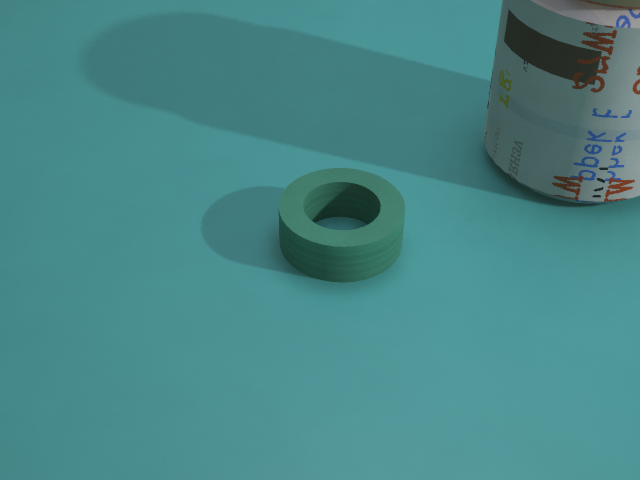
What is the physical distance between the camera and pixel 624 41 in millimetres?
372

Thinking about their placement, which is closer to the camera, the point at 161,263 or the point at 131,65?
the point at 161,263

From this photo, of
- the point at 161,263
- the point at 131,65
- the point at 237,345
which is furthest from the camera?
the point at 131,65

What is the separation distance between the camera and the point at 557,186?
0.42 m

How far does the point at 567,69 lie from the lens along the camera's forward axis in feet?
1.27

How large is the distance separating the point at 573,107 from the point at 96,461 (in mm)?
231

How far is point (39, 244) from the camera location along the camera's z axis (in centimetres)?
40.6

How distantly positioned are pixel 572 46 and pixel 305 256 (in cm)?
13.4

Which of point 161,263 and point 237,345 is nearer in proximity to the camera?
point 237,345

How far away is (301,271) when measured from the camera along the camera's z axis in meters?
0.39

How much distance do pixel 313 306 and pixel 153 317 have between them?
0.204 ft

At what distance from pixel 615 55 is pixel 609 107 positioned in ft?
0.08

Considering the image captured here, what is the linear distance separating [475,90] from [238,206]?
6.01 inches

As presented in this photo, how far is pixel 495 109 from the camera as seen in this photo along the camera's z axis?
433 millimetres

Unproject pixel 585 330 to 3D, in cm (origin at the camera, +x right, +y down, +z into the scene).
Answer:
(10.2, 3.5, 37.1)

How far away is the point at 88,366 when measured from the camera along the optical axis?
0.35 metres

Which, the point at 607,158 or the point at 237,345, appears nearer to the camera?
the point at 237,345

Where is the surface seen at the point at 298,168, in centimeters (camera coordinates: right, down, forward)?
(-1.0, -3.3, 44.9)

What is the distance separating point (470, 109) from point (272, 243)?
5.60 inches

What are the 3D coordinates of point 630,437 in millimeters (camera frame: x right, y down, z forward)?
(107, 68, 332)

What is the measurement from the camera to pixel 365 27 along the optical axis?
553 mm

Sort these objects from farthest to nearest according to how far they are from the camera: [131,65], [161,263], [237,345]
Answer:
[131,65], [161,263], [237,345]

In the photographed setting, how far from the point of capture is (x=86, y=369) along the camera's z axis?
0.35 metres
